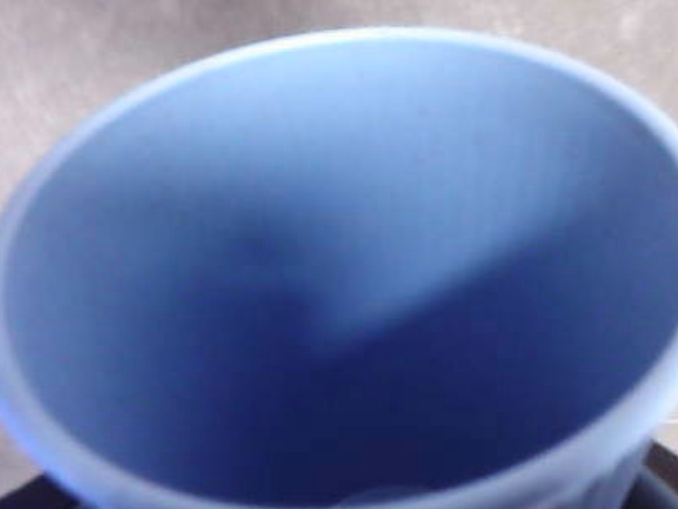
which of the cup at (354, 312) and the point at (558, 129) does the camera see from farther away cup at (354, 312)
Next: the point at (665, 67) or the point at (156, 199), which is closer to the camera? point at (156, 199)
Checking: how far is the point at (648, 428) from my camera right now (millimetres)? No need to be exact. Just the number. 61
